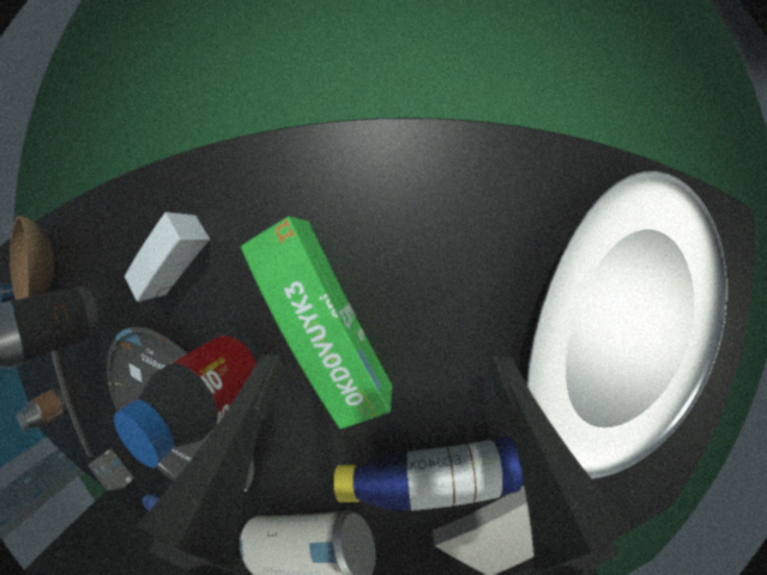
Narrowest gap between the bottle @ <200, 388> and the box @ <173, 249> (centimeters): 6
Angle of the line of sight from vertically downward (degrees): 9
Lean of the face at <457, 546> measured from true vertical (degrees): 90
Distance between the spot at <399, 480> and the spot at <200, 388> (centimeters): 13
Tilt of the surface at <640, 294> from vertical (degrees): 90
